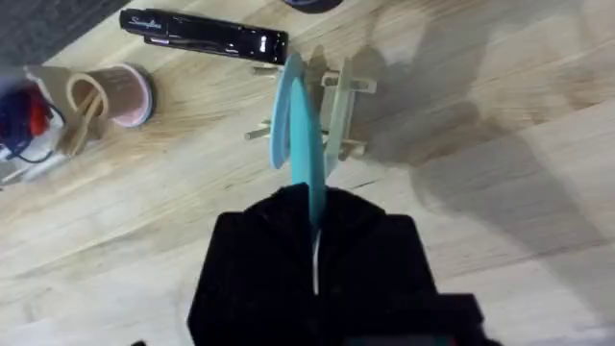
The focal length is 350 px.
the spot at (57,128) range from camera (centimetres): 47.0
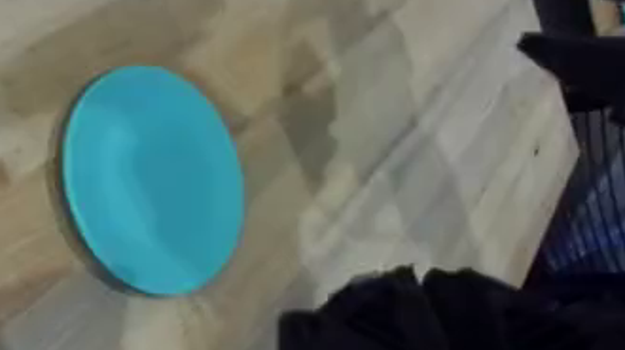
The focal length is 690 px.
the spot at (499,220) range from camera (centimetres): 69.3
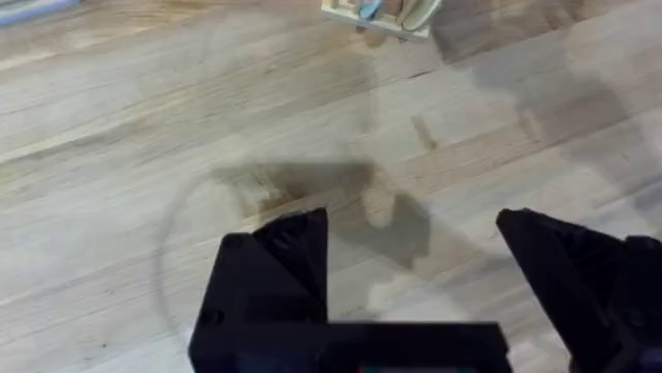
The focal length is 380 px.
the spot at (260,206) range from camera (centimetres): 41.9
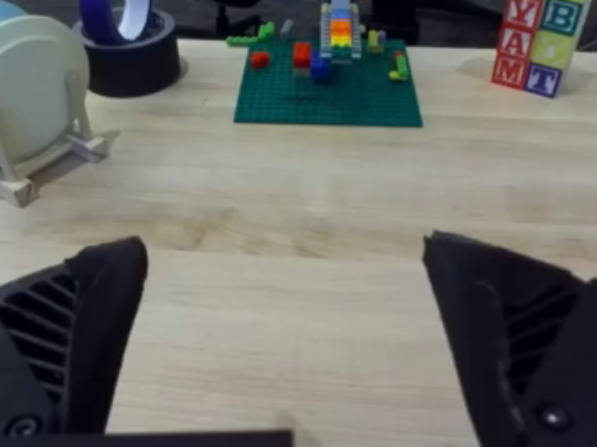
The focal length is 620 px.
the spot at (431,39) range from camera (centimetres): 223.8
